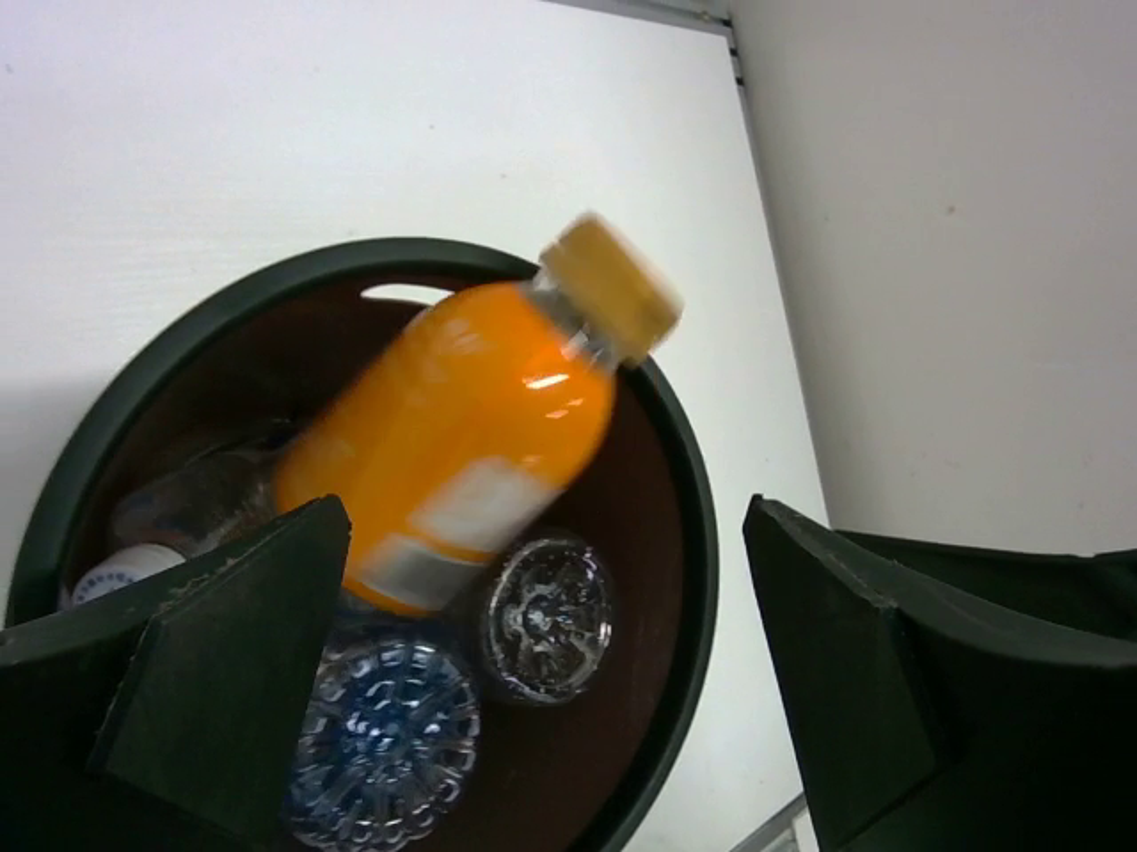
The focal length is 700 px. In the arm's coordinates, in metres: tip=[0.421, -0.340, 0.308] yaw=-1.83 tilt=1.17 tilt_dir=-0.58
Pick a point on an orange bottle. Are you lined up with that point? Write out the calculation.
Orange bottle: at (453, 435)
Spot straight below the gripper: (431, 525)
Offset right in the image ≈ -0.001 m
Offset up in the image ≈ 0.023 m
Image right, in the arm's axes = (cos(yaw), sin(yaw)) = (cos(-1.83), sin(-1.83)) = (-0.256, -0.967)
Image up, in the arm's axes = (-sin(yaw), cos(yaw)) = (0.967, -0.256)
Move = offset right × image right + offset up × image up = -0.001 × (-0.256, -0.967) + 0.023 × (0.967, -0.256) = (0.022, -0.005) m
Goal = tip + move = (0.421, -0.340) + (0.022, -0.005) = (0.443, -0.345) m
Distance to move = √(0.022² + (-0.005)²) = 0.023 m
Lined up (within 0.02 m)? 0.023 ≥ 0.02, so no
